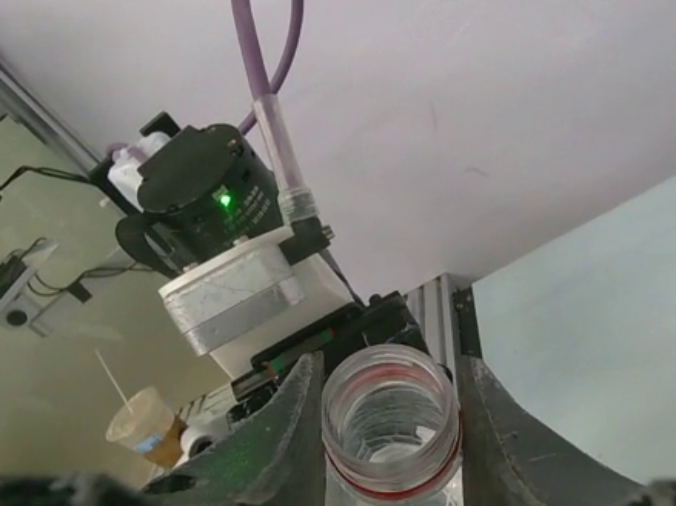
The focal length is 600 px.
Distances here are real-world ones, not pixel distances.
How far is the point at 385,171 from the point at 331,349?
602 millimetres

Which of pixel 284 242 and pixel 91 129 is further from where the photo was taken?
pixel 91 129

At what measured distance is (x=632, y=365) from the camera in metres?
0.55

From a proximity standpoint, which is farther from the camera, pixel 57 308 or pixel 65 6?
pixel 57 308

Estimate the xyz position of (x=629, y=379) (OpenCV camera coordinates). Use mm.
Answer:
(276, 119, 538)

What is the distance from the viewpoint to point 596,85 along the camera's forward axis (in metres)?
0.73

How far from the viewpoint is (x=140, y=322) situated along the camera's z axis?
0.98 metres

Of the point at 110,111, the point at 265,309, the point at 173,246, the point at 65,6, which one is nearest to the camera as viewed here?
the point at 265,309

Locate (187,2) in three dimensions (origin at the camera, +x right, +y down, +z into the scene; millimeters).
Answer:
(-171, -288, 736)

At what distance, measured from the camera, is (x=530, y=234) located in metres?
0.85

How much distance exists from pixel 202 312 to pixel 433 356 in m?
0.59

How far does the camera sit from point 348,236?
883 millimetres

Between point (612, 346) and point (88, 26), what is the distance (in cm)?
69.9

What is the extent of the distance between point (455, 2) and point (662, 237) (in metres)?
0.36

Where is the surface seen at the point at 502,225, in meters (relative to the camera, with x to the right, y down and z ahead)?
(0.236, -0.039, 0.846)

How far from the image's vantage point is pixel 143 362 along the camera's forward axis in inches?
40.78

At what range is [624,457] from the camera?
0.48 meters

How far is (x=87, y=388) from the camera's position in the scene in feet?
3.60

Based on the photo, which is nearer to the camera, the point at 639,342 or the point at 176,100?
the point at 639,342

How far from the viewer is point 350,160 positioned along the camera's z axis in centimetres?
82.4

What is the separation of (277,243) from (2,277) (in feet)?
2.21

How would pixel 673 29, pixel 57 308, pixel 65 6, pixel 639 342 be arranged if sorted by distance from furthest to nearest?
pixel 57 308 → pixel 65 6 → pixel 673 29 → pixel 639 342

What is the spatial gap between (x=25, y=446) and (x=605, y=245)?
45.54 inches
